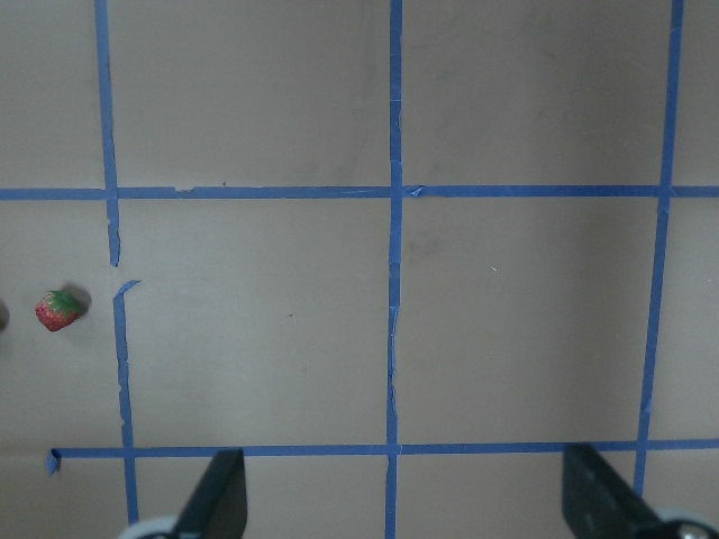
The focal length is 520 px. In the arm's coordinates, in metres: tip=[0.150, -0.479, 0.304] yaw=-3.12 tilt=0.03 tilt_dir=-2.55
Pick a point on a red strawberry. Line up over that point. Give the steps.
Red strawberry: pixel (58, 309)
Going straight down, the gripper lands at: (368, 306)
Gap right in the picture: about -0.259 m
Gap up in the picture: about 0.008 m
Picture right, in the arm's axes = (cos(yaw), sin(yaw)) = (cos(-3.12), sin(-3.12)) = (-1.000, -0.022)
Picture up, in the arm's axes = (-sin(yaw), cos(yaw)) = (0.022, -1.000)
Move = gap right * picture right + gap up * picture up = -0.259 * (-1.000, -0.022) + 0.008 * (0.022, -1.000) = (0.259, -0.002) m
Goal = tip + move = (0.150, -0.479) + (0.259, -0.002) = (0.409, -0.481) m
Length of the move = sqrt(0.259^2 + (-0.002)^2) = 0.259 m
Lined up already (within 0.02 m)? 0.259 >= 0.02, so no
